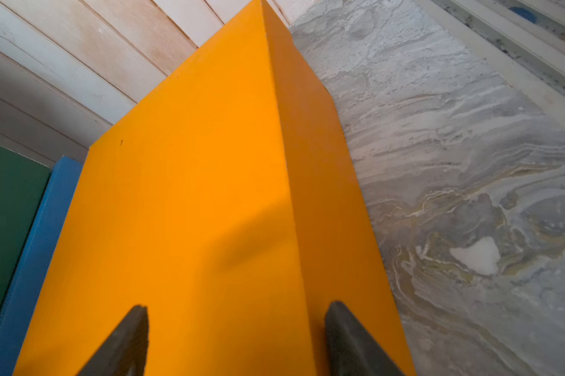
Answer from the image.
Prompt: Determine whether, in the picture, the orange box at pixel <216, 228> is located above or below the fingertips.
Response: Above

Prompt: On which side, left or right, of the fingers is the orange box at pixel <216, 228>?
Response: Left

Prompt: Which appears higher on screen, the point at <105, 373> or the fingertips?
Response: The fingertips

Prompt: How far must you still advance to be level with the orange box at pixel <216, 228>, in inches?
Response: 1.9 inches

